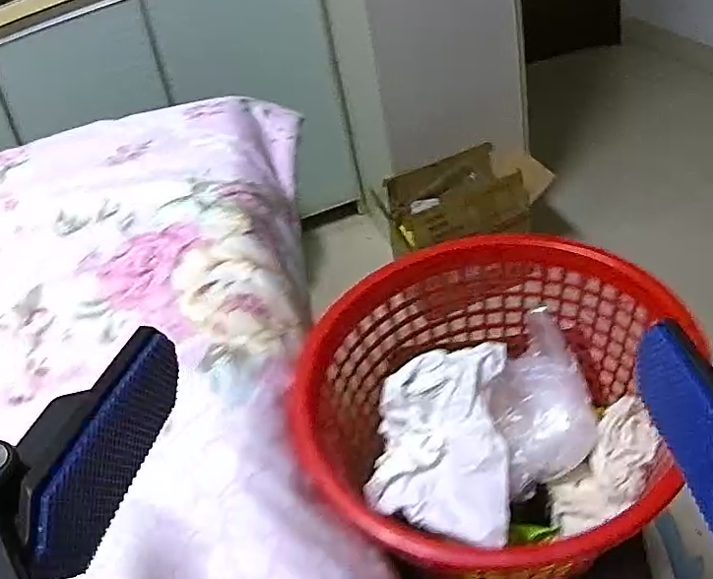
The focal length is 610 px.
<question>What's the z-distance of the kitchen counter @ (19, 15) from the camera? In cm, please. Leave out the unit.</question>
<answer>100.8</answer>
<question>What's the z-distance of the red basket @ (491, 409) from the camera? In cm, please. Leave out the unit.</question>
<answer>31.9</answer>
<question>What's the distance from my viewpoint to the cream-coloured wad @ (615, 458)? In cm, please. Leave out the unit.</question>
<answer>29.7</answer>
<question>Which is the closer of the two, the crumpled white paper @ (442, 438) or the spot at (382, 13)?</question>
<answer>crumpled white paper @ (442, 438)</answer>
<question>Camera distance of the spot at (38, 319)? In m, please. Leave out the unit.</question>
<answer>0.350</answer>
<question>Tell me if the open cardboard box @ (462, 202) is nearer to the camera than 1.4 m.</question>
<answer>Yes</answer>
